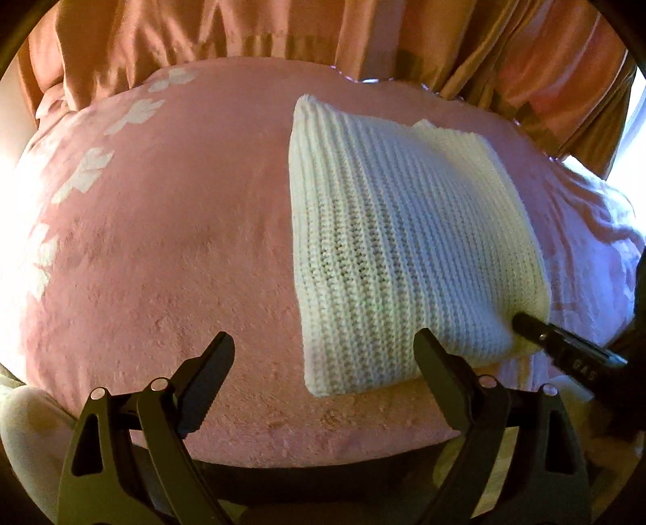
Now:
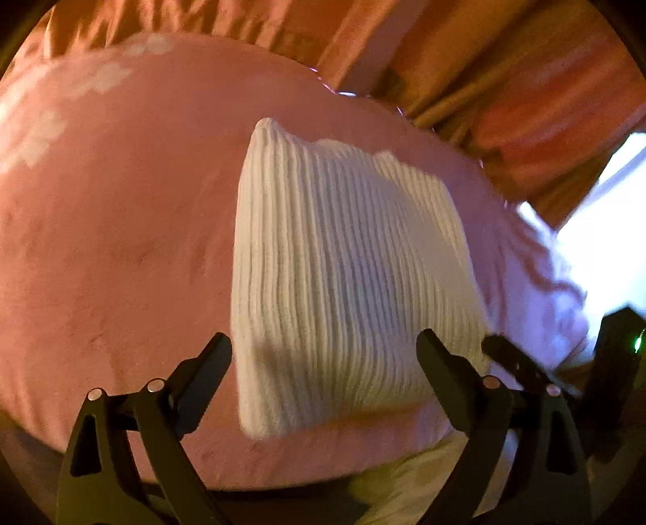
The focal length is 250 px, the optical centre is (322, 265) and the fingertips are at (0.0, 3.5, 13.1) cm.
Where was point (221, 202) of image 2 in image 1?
[274, 186]
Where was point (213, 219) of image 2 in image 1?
[268, 201]
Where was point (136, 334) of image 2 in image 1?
[201, 312]
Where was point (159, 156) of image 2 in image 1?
[207, 160]
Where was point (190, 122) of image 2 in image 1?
[230, 128]
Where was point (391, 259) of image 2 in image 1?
[448, 214]
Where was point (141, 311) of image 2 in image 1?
[205, 290]
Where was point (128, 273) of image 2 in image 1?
[192, 259]
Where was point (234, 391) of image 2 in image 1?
[302, 356]
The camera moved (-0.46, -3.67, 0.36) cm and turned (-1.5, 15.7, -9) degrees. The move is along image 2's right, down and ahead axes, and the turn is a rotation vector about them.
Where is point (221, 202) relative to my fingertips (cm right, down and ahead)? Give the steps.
Same point in image 1: (274, 186)
Lens distortion: small
With the camera's turn undone = (274, 186) rotated by (1.5, -15.7, 9) degrees = (212, 158)
Parallax in y = 158 − 202 = -44 px
Pixels from centre = 158 − 265 = -107 px
Depth = (focal length × move down − pixels from centre × move ahead) ÷ parallax = (250 × (-3.67) − (-107) × 0.36) ÷ (-44) = (-917.5 − (-38.52)) ÷ (-44) = -878.98 ÷ (-44) = 20.0 cm
Right of the camera ≈ -8.7 cm
Down from the camera ≈ -5.4 cm
From the fingertips = (right, down, depth) − fingertips = (-8.7, -5.4, 20.0) − (0.0, 3.5, 13.1) = (-8.7, -8.9, 6.9) cm
Is that point where the fingertips would close? no
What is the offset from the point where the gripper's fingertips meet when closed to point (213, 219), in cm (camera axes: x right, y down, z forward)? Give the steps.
Same point in image 1: (268, 201)
Lens distortion: small
With the camera's turn undone = (268, 201) rotated by (1.5, -15.7, 9) degrees = (202, 173)
Parallax in y = 173 − 219 = -46 px
Pixels from centre = 173 − 265 = -92 px
Depth = (focal length × move down − pixels from centre × move ahead) ÷ parallax = (250 × (-3.67) − (-92) × 0.36) ÷ (-46) = (-917.5 − (-33.12)) ÷ (-46) = -884.38 ÷ (-46) = 19.2 cm
Right of the camera ≈ -9.1 cm
Down from the camera ≈ -3.9 cm
From the fingertips = (right, down, depth) − fingertips = (-9.1, -3.9, 19.2) − (0.0, 3.5, 13.1) = (-9.1, -7.4, 6.1) cm
Is that point where the fingertips would close? no
